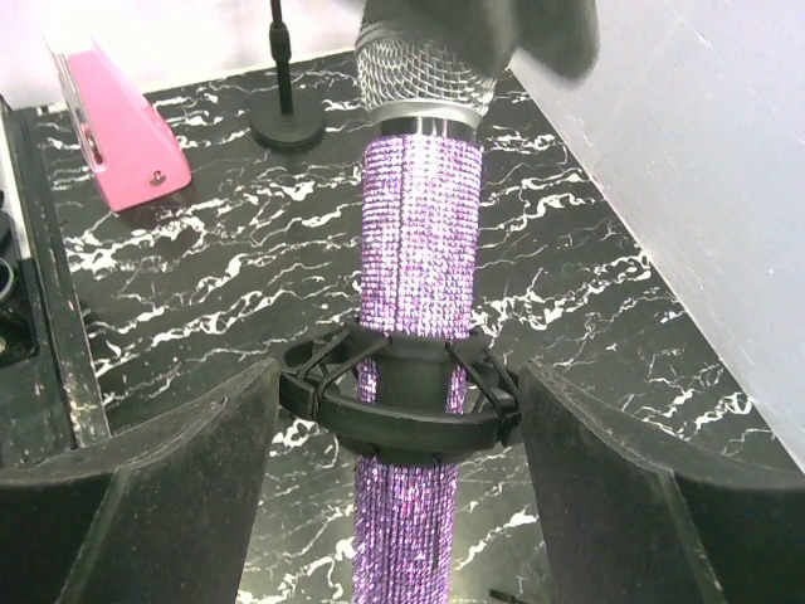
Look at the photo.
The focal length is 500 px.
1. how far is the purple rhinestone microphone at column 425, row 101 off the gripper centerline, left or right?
right by 0.3 inches
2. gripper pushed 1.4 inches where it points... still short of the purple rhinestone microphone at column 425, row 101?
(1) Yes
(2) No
(1) Yes
